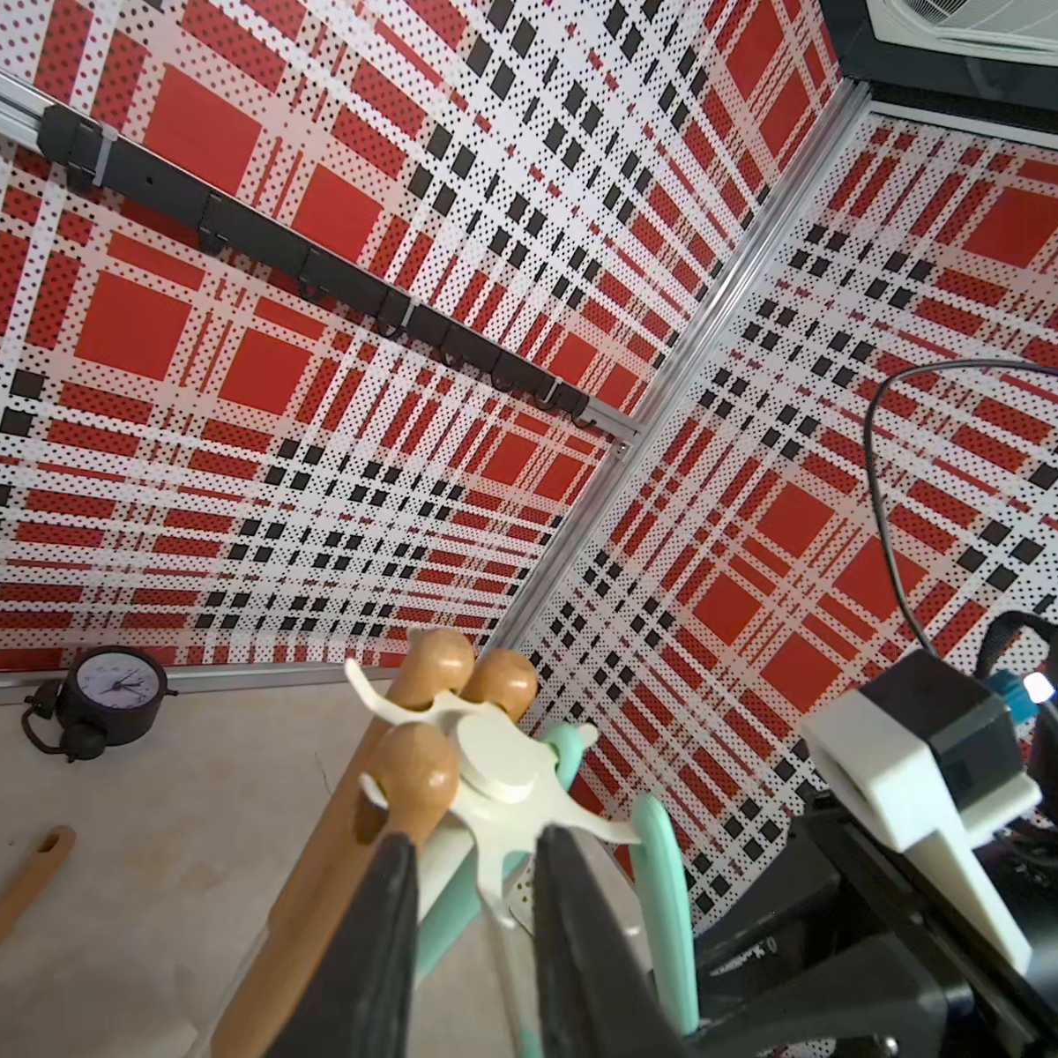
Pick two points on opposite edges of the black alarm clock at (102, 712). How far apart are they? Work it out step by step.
True size ≈ 8.1 cm
Edge pixels: (70, 669), (125, 743)
Apparent size = √((125 − 70)² + (743 − 669)²) = 92 px
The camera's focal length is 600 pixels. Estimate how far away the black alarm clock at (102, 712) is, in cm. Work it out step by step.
Depth = focal length × true size / apparent size = 600 × 8.1 / 92 = 52.8 cm
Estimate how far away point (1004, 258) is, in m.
0.660
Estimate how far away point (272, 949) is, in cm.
16.5
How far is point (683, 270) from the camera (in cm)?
79.2
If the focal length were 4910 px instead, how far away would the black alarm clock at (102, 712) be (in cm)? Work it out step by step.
Depth = focal length × true size / apparent size = 4910 × 8.1 / 92 = 432.3 cm
